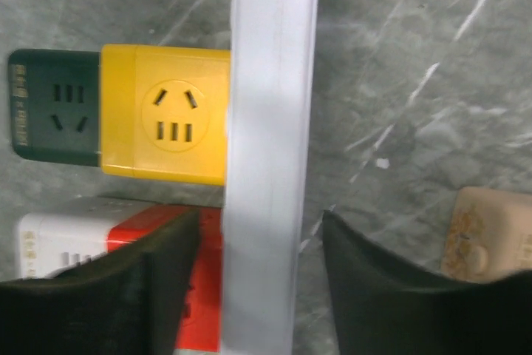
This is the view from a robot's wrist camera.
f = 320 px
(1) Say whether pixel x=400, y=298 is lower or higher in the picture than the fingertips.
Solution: lower
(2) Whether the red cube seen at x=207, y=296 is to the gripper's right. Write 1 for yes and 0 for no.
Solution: 0
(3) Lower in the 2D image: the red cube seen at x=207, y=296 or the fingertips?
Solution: the red cube seen at x=207, y=296
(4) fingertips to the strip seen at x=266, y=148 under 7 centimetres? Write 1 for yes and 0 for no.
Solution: 1
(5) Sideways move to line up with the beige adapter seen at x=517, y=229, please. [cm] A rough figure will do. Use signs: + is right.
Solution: +11
